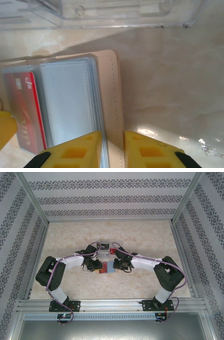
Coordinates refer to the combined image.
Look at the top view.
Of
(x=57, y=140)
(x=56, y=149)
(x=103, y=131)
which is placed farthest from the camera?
(x=57, y=140)

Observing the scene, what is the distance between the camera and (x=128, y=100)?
107 millimetres

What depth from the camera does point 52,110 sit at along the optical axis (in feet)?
0.393

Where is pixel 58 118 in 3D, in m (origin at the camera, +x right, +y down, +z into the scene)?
(-0.045, 0.028, 0.117)

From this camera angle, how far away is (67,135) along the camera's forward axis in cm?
11.7

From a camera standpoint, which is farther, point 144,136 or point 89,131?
point 89,131

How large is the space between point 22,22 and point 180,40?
0.138m

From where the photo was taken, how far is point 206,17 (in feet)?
0.260

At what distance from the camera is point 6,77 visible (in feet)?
0.462

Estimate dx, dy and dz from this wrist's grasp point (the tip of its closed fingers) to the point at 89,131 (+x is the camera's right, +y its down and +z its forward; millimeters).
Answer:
(-17, -1, 10)

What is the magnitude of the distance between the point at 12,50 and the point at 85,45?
0.287 ft

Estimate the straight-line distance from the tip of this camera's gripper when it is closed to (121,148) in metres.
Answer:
0.009

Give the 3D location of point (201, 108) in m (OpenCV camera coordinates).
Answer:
(0.059, 0.015, 0.090)

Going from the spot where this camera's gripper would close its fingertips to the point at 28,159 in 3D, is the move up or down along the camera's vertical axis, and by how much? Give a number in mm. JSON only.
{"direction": "down", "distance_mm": 56}

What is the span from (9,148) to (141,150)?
19.1 centimetres

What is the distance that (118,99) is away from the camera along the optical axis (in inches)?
3.50

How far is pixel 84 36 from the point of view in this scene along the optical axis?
110 millimetres

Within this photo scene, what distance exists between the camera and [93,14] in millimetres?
103

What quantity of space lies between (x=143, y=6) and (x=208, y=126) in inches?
3.53

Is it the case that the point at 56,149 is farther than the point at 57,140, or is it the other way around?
the point at 57,140

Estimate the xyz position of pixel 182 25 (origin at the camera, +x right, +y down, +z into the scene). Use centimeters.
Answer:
(4.3, -3.7, 8.4)

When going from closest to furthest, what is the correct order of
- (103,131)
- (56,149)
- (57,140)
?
1. (56,149)
2. (103,131)
3. (57,140)

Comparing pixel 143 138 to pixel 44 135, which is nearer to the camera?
pixel 143 138

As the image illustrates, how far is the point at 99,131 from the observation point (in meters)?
0.088

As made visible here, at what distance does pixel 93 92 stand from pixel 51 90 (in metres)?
0.042

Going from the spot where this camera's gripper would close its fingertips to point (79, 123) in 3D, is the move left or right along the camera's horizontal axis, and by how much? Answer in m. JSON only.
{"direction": "left", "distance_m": 0.027}

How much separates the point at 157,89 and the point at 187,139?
0.135 feet
